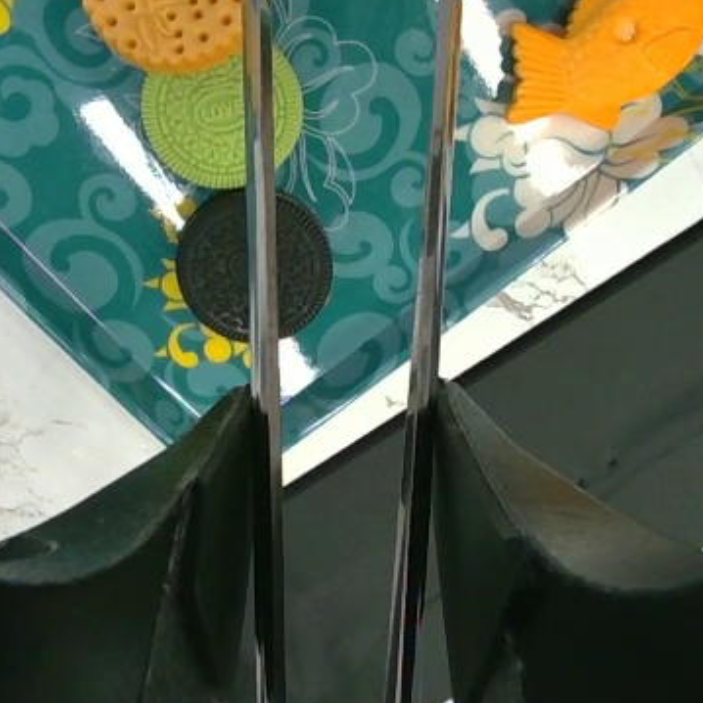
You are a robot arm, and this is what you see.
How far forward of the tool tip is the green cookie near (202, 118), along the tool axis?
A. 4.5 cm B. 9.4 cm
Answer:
B
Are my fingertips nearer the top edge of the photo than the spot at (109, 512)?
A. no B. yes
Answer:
B
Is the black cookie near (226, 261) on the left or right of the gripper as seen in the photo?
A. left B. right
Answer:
A
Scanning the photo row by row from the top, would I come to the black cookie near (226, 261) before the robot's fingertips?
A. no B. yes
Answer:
B
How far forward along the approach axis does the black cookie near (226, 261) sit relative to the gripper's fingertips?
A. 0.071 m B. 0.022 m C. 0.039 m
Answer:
A
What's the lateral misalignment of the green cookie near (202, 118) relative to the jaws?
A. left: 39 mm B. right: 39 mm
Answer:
A
